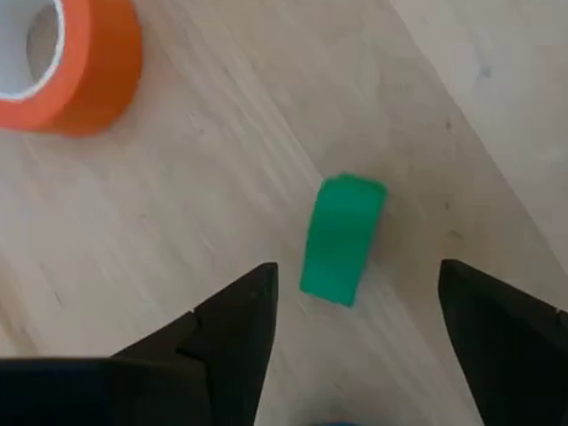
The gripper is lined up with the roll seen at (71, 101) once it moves eighty-eight millimetres left and forty-four millimetres up.
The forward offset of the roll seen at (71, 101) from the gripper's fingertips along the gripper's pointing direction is thirty millimetres.
